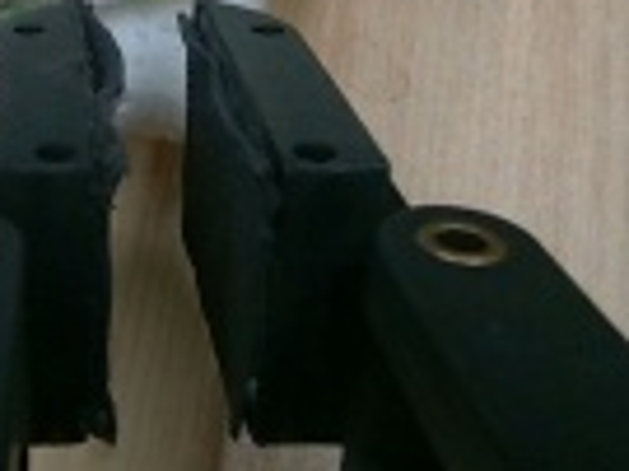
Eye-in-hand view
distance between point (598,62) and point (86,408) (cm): 8.1
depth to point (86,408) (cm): 8.3
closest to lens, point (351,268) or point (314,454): point (351,268)
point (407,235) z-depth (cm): 7.8
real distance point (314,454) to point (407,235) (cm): 4.4
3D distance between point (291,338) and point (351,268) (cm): 0.7
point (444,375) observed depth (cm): 6.7
